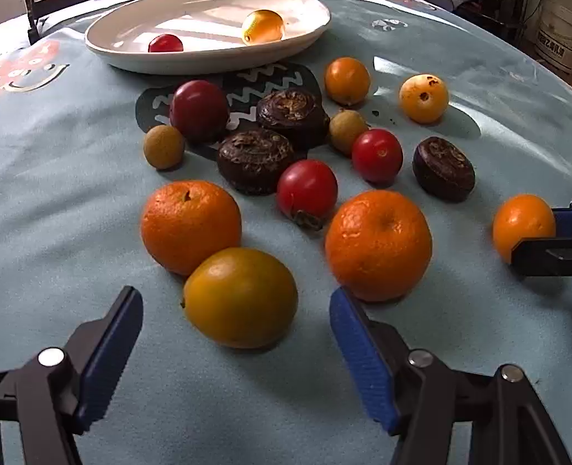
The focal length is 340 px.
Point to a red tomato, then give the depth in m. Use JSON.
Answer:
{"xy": [164, 42], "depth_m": 0.240}

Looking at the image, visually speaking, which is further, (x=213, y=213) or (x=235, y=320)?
(x=213, y=213)

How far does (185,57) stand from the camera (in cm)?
21.2

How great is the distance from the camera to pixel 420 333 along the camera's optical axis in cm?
13.7

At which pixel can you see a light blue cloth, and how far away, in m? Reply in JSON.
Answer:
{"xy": [14, 195], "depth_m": 0.165}

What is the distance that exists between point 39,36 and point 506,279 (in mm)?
604

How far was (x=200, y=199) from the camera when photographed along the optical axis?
135 mm

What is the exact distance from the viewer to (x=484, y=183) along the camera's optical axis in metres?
0.198

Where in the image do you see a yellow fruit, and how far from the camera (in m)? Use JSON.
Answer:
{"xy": [263, 26], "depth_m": 0.257}

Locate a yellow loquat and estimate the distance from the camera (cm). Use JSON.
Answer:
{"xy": [423, 98], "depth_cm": 22.4}

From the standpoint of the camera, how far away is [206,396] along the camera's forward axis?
11.7 cm

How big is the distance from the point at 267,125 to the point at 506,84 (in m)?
0.278

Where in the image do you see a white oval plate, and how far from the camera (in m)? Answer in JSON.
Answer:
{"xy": [124, 56], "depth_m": 0.214}

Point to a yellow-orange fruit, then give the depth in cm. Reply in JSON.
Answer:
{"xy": [241, 296], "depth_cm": 11.1}

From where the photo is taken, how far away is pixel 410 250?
0.125 m

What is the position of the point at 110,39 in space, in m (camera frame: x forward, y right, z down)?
(0.282, -0.181, -0.204)

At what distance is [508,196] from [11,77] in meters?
0.482

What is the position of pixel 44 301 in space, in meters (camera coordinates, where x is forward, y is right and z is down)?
(0.130, -0.113, 0.036)

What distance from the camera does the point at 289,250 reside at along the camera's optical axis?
0.162 meters

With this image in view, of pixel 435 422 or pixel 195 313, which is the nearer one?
pixel 435 422

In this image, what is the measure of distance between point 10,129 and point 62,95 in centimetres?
5.8

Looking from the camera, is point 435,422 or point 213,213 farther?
point 213,213

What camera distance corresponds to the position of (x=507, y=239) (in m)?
0.144
